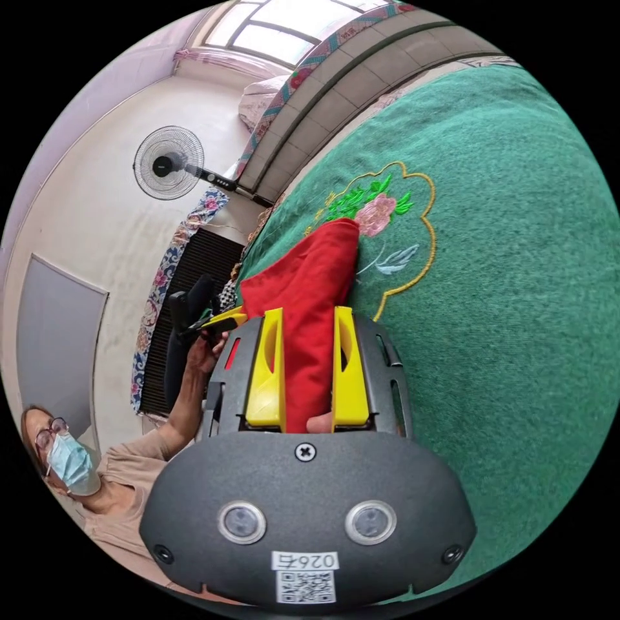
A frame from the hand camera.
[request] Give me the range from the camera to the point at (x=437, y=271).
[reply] Around 5.1 in.
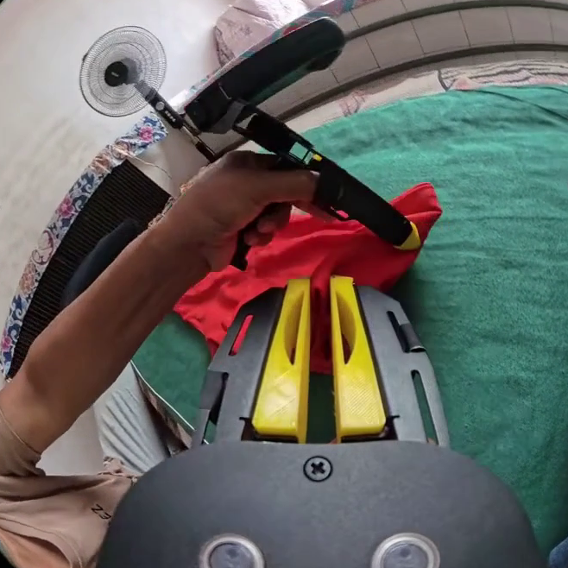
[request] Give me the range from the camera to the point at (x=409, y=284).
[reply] Around 11.7 in.
